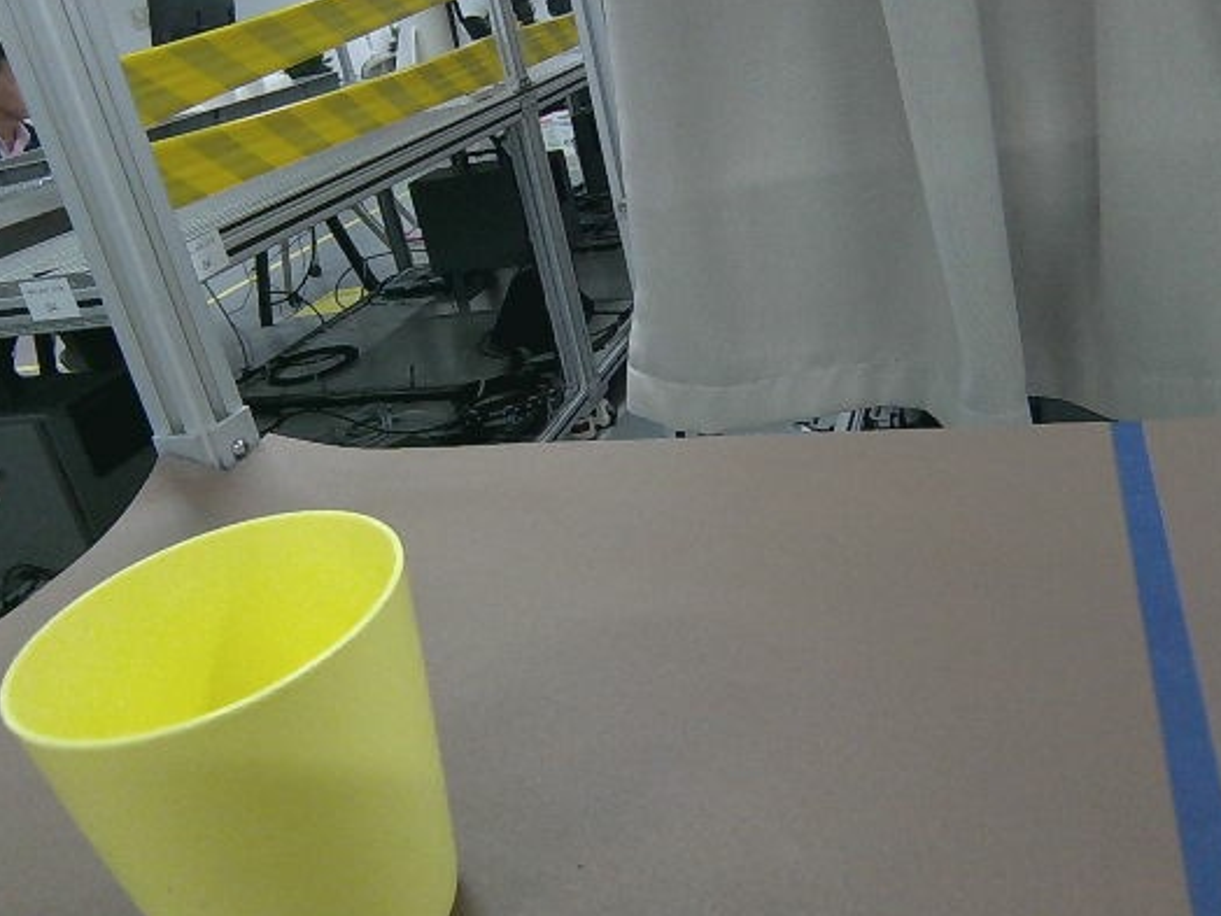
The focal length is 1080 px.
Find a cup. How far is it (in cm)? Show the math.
Pixel: (224, 716)
Edge pixels: (42, 773), (430, 705)
Span in the image = √((430 − 42)² + (773 − 705)²) = 394 px
Physical span ≈ 7.1 cm
Distance = focal length × physical span ÷ span in the image = 1080 × 7.1 ÷ 394 = 19.5 cm
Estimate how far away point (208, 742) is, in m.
0.18
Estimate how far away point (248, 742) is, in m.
0.18
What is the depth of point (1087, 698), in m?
0.26
